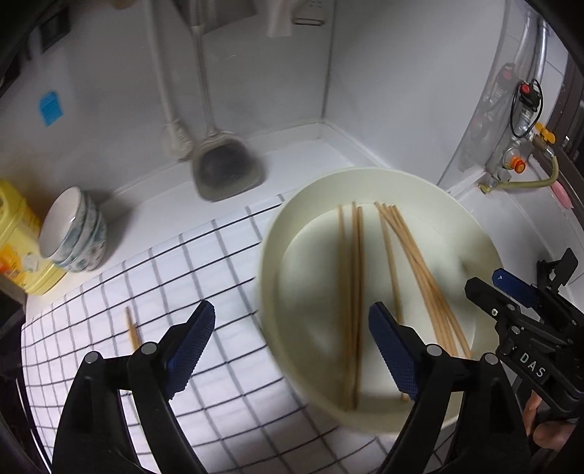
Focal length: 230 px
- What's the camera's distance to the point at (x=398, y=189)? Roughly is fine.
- 27 cm
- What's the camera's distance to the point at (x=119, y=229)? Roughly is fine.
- 29 cm
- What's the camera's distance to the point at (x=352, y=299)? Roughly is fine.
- 22 cm
